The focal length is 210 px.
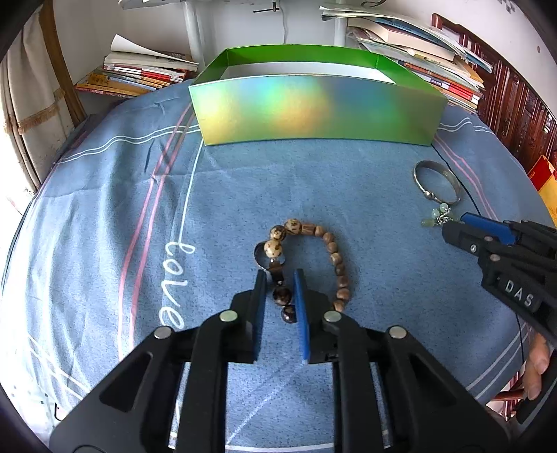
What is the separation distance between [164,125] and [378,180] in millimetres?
283

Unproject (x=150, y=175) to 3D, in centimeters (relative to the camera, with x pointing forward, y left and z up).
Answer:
(19.3, 13.4, 4.8)

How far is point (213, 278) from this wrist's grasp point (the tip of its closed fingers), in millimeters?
42

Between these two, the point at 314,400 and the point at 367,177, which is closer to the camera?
the point at 314,400

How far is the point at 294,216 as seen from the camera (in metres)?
0.16

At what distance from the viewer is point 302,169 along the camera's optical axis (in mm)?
185

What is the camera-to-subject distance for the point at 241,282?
0.426 ft

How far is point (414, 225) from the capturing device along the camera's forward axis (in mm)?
148

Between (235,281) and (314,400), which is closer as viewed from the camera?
(314,400)

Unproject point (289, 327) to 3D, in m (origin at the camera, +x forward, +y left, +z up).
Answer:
(0.113, -0.006, -0.061)

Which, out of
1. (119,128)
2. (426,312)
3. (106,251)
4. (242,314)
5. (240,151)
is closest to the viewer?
(242,314)

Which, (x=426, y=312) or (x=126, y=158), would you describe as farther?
(x=126, y=158)

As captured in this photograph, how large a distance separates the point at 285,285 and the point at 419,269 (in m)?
0.10

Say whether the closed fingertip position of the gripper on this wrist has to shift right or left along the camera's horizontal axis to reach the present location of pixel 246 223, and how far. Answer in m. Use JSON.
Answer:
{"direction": "left", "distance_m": 0.023}

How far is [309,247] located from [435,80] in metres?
0.46

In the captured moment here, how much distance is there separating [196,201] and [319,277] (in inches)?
4.51

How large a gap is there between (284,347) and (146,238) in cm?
13.2

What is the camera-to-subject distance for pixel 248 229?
15.2cm

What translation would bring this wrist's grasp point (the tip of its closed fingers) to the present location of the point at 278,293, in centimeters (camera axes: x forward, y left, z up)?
(-1.2, 0.0, -0.7)

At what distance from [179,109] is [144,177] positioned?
0.513ft

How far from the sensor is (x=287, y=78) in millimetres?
154

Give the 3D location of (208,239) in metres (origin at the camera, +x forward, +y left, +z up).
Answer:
(0.147, 0.050, -0.013)

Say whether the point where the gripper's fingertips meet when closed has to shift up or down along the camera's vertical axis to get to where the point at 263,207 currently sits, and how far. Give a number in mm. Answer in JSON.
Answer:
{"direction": "up", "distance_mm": 45}

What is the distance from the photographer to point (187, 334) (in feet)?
0.21

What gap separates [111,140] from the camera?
0.25m

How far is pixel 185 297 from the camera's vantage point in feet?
0.40

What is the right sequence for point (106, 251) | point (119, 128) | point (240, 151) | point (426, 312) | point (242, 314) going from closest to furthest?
point (242, 314)
point (426, 312)
point (106, 251)
point (240, 151)
point (119, 128)
